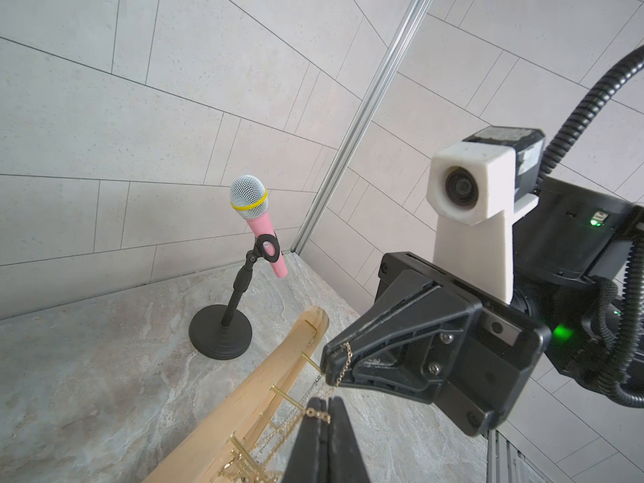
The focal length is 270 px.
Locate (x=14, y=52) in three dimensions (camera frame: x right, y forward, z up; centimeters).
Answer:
(-28.8, 26.8, 16.7)

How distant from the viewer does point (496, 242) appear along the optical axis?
161 mm

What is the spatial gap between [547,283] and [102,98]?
498 mm

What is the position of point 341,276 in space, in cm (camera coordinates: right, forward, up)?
(6.2, 84.3, -10.5)

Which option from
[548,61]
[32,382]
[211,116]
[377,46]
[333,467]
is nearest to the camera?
[333,467]

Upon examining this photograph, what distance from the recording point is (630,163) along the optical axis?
48.3 cm

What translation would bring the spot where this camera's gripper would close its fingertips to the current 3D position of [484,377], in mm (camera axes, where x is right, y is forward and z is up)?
(99, 69, -25)

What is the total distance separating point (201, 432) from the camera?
0.13 meters

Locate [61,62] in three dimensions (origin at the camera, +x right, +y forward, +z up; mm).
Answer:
(-269, 293, 173)

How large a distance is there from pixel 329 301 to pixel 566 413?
1.924 ft

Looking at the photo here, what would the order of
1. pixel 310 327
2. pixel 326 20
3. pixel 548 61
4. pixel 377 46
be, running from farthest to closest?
pixel 377 46 > pixel 548 61 > pixel 326 20 > pixel 310 327

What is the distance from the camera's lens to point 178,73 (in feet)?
1.24

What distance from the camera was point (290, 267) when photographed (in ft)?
2.56

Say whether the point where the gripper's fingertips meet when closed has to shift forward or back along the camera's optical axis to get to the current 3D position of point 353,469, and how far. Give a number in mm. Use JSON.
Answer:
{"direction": "back", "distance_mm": 34}

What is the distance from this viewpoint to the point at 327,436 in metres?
0.07

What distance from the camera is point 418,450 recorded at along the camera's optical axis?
19.77 inches

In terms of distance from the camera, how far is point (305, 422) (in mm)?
78

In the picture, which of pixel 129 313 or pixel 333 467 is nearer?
pixel 333 467

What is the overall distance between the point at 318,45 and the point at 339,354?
0.54m

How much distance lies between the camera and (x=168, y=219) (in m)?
0.49

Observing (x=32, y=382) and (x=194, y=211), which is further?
(x=194, y=211)

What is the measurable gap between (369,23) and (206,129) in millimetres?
397

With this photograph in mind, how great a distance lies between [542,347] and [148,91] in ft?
1.56

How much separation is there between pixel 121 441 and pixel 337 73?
67.7 centimetres

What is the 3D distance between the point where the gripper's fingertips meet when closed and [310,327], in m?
0.14

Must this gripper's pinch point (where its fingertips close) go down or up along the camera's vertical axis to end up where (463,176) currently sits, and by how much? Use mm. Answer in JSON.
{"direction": "up", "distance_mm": 89}

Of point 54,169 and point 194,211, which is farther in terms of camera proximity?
point 194,211
